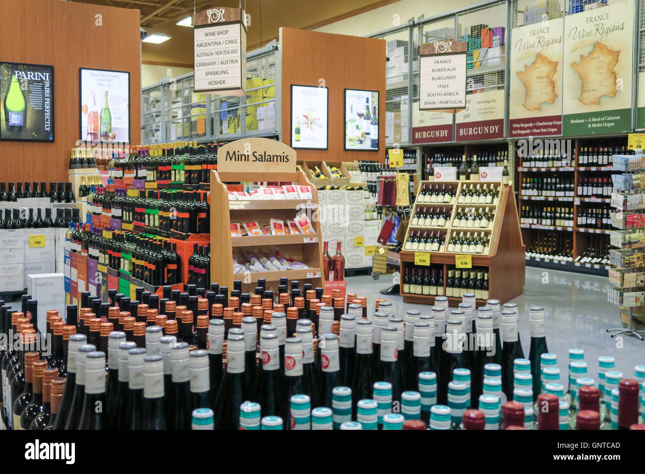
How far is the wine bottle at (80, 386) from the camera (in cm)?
149.5
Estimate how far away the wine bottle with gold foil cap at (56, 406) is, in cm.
159.5
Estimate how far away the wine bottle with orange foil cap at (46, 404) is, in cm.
167.1
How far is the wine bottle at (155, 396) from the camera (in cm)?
132.7
